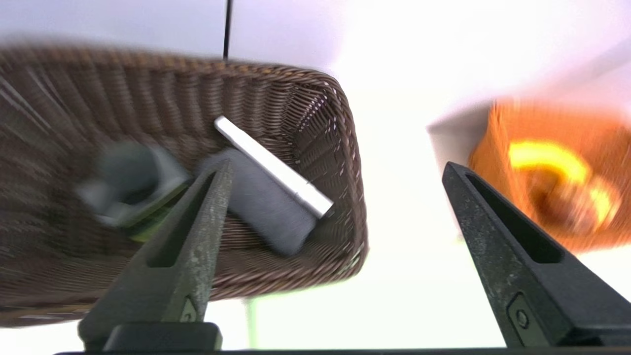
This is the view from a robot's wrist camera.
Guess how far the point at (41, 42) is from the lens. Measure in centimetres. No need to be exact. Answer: The depth is 25 cm.
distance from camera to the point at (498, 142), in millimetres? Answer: Roughly 387 mm.
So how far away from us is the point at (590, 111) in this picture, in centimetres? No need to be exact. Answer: The point at (590, 111) sits about 47 cm away.
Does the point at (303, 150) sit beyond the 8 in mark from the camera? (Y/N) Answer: Y
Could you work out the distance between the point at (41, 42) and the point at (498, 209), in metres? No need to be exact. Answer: I'd say 0.33 m.
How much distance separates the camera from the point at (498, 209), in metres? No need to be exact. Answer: Depth: 0.10 m.
